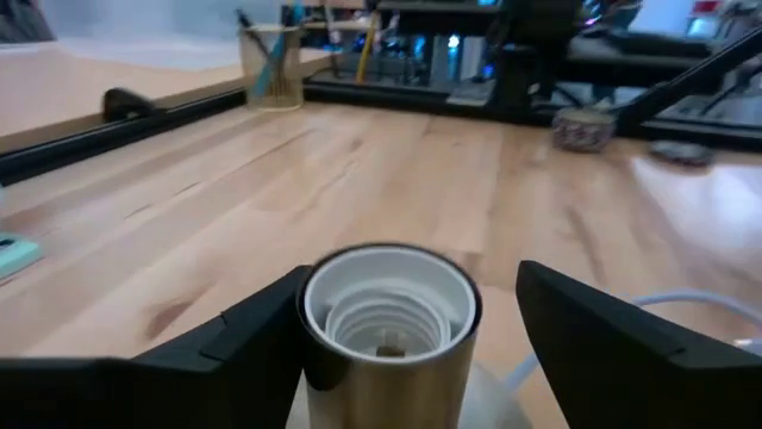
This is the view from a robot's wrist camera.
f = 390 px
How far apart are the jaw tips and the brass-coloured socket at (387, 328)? 1.7 centimetres
